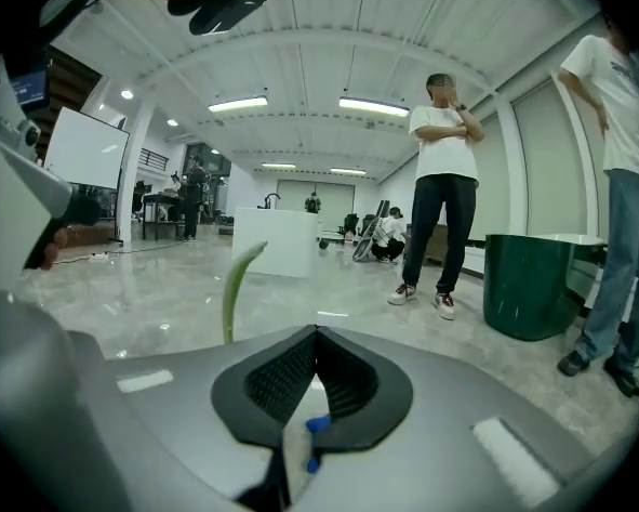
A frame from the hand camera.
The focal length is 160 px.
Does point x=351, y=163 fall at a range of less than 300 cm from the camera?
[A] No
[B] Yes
[A] No
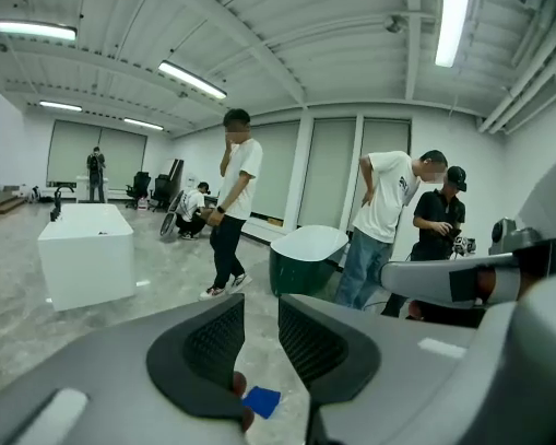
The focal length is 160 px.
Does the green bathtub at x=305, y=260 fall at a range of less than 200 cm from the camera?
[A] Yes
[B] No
[A] Yes
